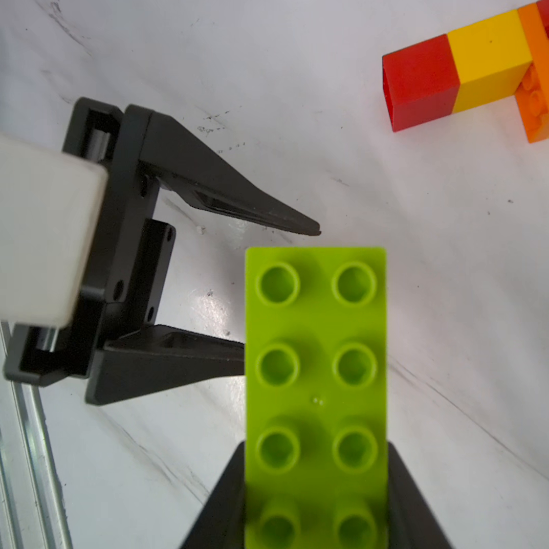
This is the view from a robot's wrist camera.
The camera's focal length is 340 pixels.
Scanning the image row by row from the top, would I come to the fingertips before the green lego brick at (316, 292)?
No.

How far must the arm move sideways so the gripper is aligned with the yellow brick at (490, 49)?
Around 3.9 inches right.

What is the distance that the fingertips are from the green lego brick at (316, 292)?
Something like 2.0 inches.

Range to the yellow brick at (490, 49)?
I'd say 7.6 inches.

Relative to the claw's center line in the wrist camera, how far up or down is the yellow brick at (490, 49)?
Nudge it 4.2 inches up.

